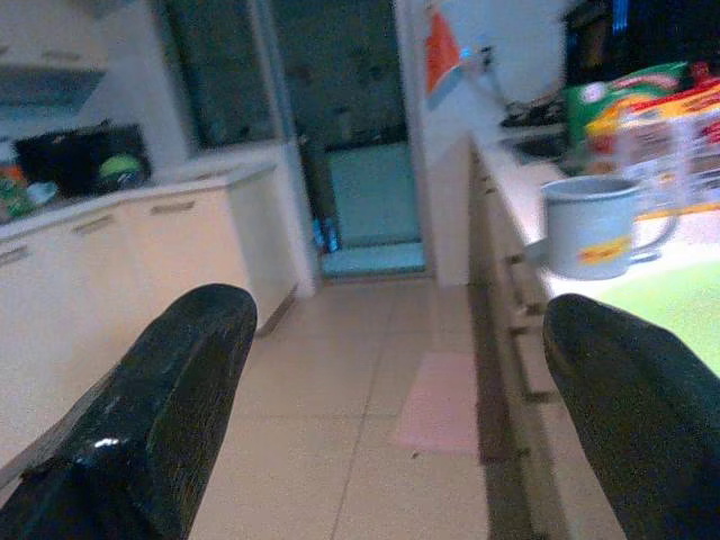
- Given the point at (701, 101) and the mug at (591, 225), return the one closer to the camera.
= mug at (591, 225)
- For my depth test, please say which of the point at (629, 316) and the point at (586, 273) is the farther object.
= point at (586, 273)
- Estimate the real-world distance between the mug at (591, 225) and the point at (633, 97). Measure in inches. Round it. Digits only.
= 11
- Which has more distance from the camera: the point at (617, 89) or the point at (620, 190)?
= point at (617, 89)
